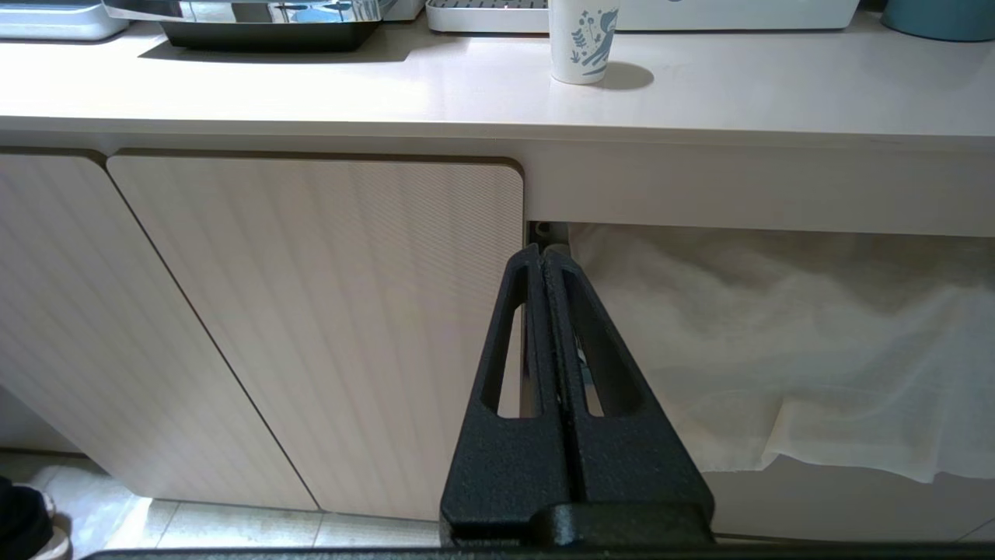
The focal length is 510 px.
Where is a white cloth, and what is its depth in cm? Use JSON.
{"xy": [810, 337], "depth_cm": 70.3}
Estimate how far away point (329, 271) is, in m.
0.549
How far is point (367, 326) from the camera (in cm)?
60.9
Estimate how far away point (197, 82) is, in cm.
50.2
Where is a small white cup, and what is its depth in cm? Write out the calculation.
Position in the image: (585, 43)
Opposite edges: (550, 42), (612, 42)
Apparent size = 612 - 550 = 62 px
Real size ≈ 5.5 cm
Distance from the camera = focal length · real size / apparent size = 510 · 5.5 / 62 = 45.2 cm
